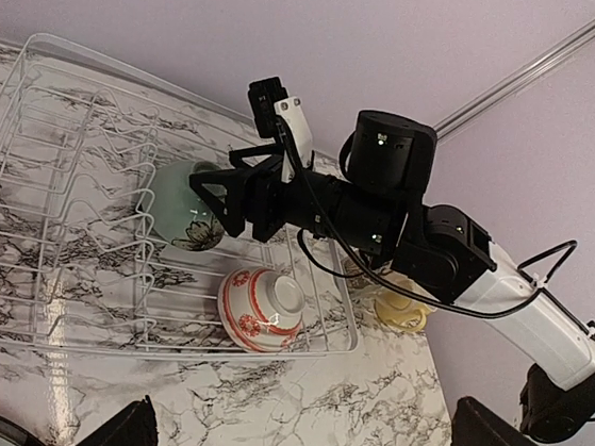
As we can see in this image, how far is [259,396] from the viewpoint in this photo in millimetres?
394

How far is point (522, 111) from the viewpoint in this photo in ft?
2.315

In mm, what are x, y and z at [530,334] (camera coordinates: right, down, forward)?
(214, 101, 271)

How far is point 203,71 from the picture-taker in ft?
1.812

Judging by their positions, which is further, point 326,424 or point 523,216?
point 523,216

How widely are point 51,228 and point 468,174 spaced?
2.717 ft

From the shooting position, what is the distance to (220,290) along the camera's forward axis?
39.6 centimetres

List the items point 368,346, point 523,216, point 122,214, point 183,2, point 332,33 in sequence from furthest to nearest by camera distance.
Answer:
point 523,216
point 368,346
point 332,33
point 183,2
point 122,214

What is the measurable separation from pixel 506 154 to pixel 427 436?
63.4 cm

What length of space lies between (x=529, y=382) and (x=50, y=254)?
55.2 cm

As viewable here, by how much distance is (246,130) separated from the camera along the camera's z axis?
25.46 inches

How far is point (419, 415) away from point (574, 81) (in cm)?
80.6

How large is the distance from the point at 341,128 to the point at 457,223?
1.713ft

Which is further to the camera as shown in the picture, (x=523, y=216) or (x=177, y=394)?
(x=523, y=216)

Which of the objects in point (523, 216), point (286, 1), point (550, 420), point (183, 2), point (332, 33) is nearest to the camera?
point (550, 420)

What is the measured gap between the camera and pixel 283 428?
0.392m

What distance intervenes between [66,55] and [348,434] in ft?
2.294

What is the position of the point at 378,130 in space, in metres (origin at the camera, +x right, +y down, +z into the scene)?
(0.063, -0.073, 0.272)

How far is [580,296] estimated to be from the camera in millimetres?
557

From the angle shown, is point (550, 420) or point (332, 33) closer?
point (550, 420)

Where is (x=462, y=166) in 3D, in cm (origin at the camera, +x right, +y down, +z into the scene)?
(39.9, -13.9, 80.3)

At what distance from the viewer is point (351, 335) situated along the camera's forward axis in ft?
1.859

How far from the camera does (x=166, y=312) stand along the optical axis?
370mm
